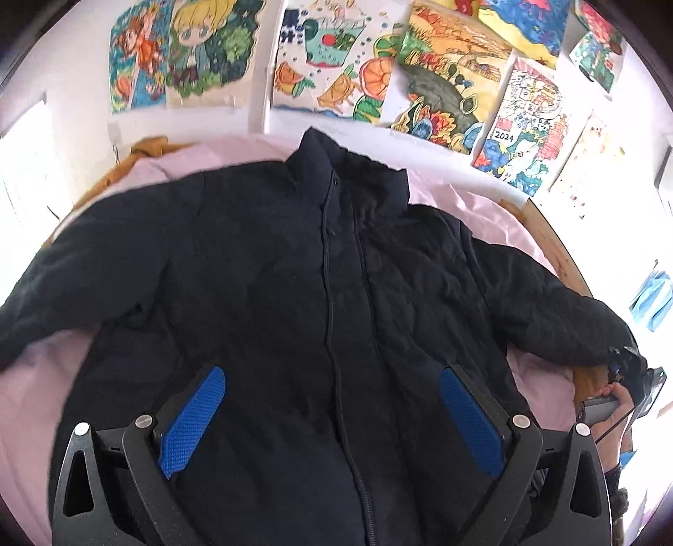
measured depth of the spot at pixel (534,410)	11.4 inches
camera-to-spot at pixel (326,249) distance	14.3 inches
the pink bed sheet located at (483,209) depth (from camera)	20.2 inches
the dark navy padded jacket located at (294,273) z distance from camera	12.6 inches
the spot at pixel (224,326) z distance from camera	9.7 inches
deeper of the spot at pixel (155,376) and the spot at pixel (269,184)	the spot at pixel (269,184)
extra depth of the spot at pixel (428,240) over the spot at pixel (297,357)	6.2 inches
